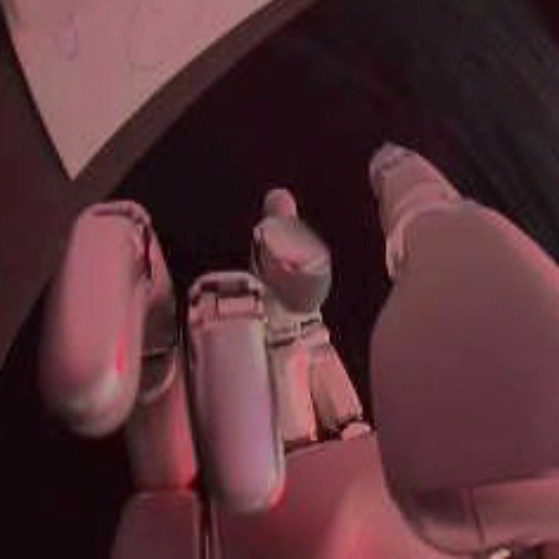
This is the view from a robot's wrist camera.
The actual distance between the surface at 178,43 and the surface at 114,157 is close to 10.0cm.
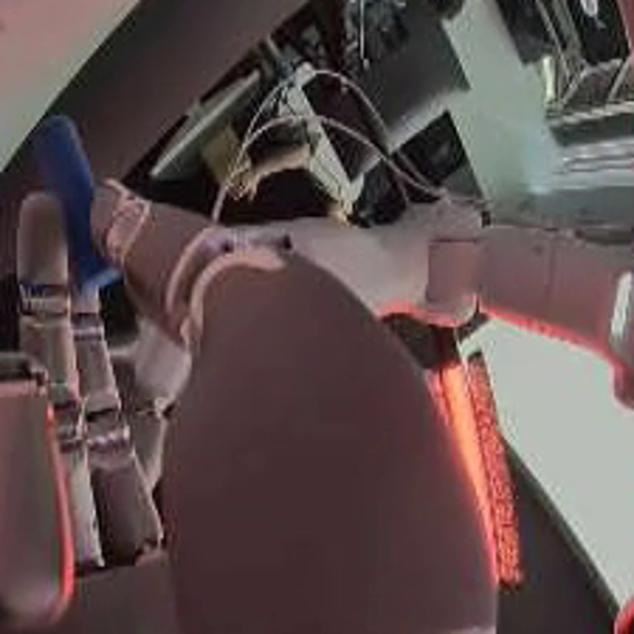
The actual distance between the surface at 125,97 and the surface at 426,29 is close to 146.8cm.
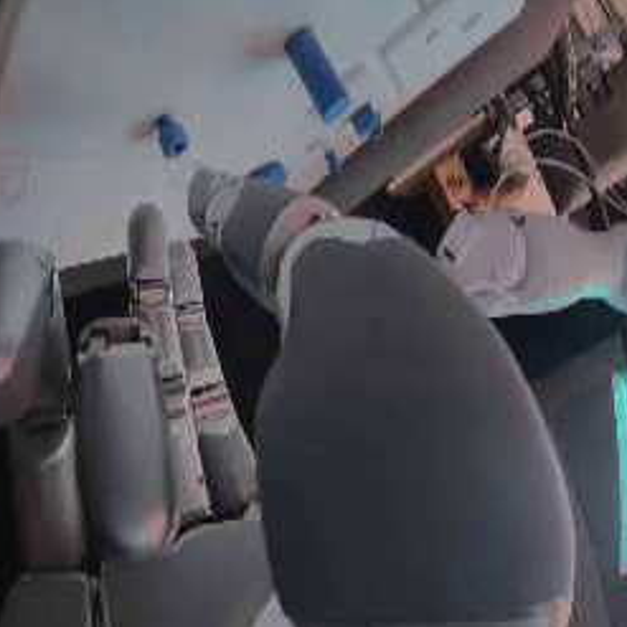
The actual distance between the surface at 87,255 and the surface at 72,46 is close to 16.1cm.
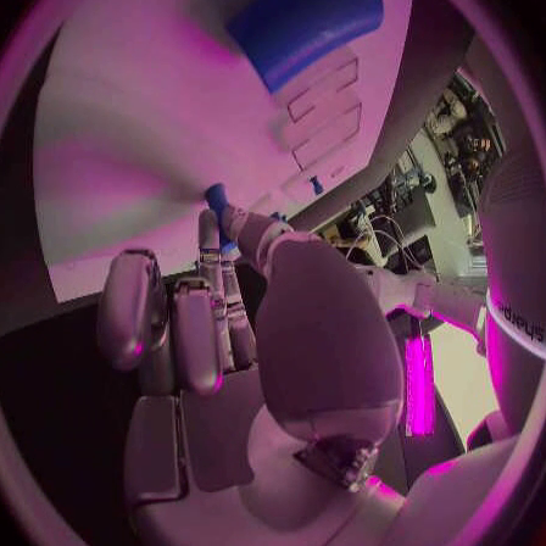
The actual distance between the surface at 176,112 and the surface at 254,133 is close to 5.9cm.
